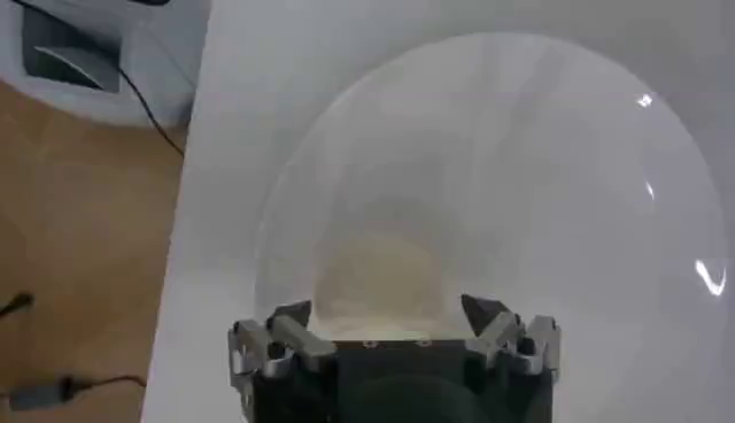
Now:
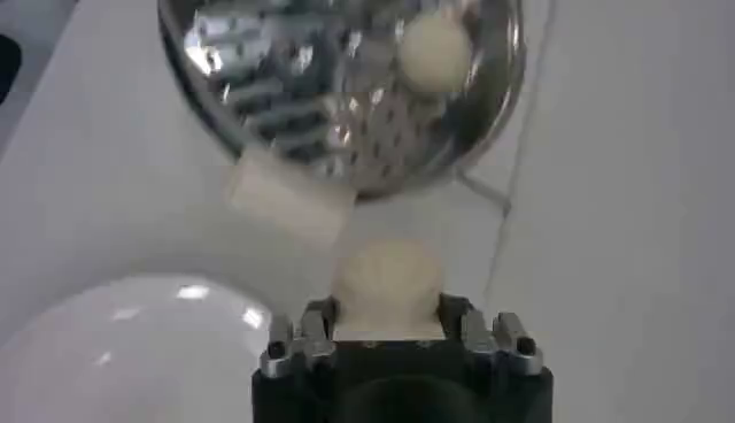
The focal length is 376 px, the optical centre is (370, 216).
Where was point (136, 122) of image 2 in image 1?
out of view
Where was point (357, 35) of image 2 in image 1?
out of view
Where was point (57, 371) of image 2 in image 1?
[358, 206]
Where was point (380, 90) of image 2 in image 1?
out of view
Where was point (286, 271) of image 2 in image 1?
[657, 47]
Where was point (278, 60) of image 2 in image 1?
out of view
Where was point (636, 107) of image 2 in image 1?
out of view
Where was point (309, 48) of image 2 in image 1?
out of view
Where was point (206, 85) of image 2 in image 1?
out of view
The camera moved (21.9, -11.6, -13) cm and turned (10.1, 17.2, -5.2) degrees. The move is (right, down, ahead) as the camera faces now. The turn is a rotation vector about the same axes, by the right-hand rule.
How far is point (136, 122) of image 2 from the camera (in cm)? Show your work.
Same point in image 1: out of view, so can't triangulate
Depth by eye ≈ 40.0 cm
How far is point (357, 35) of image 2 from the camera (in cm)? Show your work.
Same point in image 1: out of view, so can't triangulate
Depth by eye ≈ 34.3 cm
